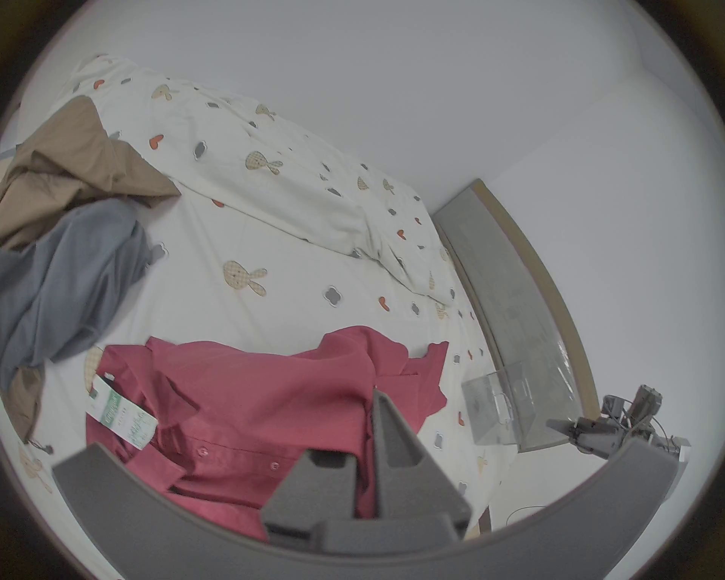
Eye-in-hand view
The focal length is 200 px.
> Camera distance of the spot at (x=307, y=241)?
43.5 centimeters.
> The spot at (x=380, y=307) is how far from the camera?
48.0 centimeters.
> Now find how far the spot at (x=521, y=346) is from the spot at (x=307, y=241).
99.9 centimeters.
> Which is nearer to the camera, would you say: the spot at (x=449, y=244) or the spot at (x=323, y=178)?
The spot at (x=323, y=178).
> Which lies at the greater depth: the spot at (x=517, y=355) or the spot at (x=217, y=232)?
The spot at (x=517, y=355).
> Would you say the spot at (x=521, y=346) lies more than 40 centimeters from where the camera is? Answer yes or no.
Yes.
